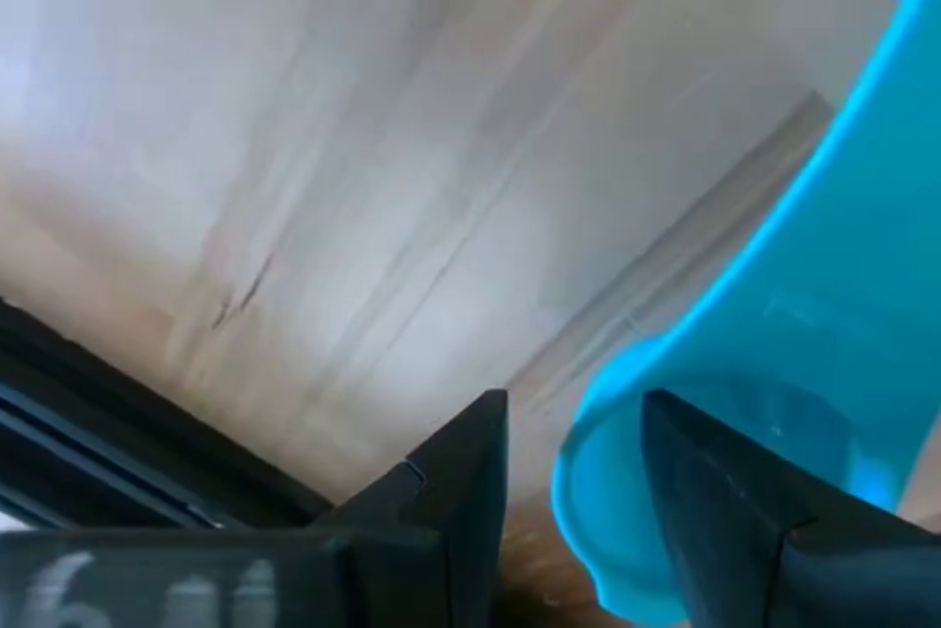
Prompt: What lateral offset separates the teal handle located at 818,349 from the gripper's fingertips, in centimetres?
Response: 3.6 centimetres to the right.

